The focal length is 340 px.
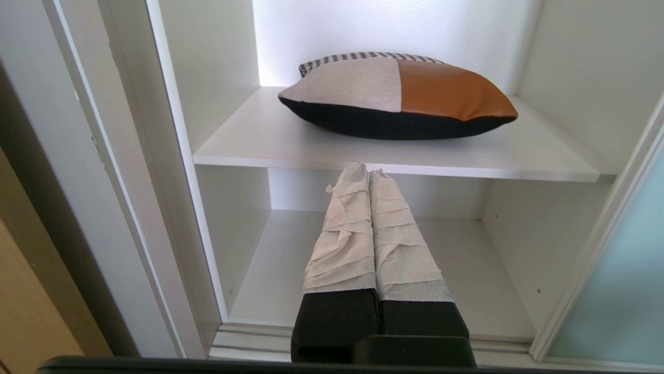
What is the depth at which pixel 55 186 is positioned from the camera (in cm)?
45.9

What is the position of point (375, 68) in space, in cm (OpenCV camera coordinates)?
(7.5, -21.6, 59.8)

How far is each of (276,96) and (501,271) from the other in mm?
728

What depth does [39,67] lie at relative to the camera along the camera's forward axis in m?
0.38

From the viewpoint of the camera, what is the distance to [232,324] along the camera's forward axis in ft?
2.46

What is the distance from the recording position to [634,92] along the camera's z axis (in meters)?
0.48

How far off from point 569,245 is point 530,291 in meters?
0.18

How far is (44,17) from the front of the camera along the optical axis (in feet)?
1.16

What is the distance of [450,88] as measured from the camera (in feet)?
1.88

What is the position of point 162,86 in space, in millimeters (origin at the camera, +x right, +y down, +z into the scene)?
(-245, -150, 482)

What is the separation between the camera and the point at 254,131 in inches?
25.44

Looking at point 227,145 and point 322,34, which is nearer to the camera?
point 227,145

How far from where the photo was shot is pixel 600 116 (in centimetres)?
55.2

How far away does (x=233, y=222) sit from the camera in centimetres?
76.9

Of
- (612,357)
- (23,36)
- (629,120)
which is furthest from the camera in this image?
(612,357)

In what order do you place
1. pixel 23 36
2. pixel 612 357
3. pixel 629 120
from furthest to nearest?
1. pixel 612 357
2. pixel 629 120
3. pixel 23 36

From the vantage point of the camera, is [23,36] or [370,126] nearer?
[23,36]

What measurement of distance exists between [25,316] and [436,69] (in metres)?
0.73

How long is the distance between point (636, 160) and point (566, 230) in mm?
180

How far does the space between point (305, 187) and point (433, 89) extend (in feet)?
1.93

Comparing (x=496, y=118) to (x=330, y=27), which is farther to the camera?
(x=330, y=27)

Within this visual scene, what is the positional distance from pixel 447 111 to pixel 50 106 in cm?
55.2

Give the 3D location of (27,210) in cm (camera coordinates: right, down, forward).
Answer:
(-36.7, 2.3, 40.2)
